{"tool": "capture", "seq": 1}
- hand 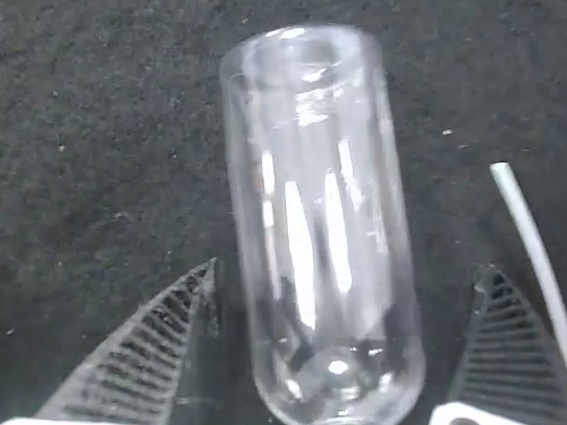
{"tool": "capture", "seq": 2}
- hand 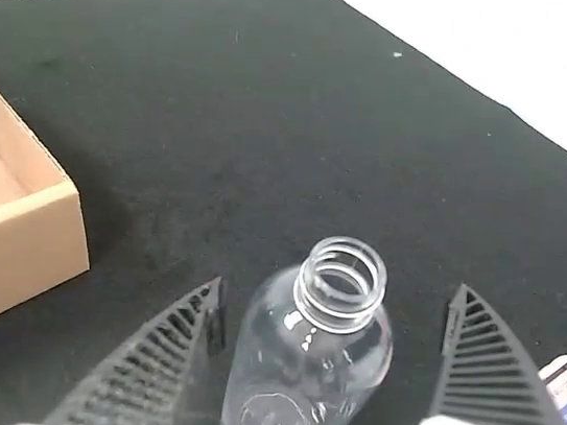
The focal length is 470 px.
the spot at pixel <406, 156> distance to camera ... 30.6cm
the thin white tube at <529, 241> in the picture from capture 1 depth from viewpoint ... 14.1cm
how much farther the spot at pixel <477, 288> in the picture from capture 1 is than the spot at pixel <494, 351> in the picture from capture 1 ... 2.5cm
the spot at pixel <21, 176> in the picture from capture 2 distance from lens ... 22.1cm
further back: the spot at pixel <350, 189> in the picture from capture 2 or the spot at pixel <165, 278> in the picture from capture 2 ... The spot at pixel <350, 189> in the picture from capture 2
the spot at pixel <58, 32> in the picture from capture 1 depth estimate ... 15.0cm
